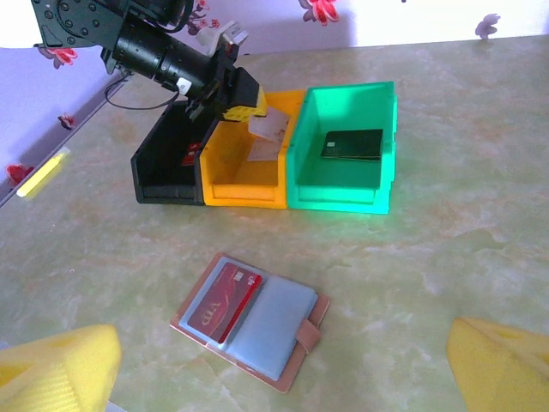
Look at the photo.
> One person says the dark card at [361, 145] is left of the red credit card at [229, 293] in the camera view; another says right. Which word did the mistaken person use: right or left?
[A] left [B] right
[A]
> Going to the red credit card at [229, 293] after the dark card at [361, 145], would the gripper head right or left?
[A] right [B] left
[B]
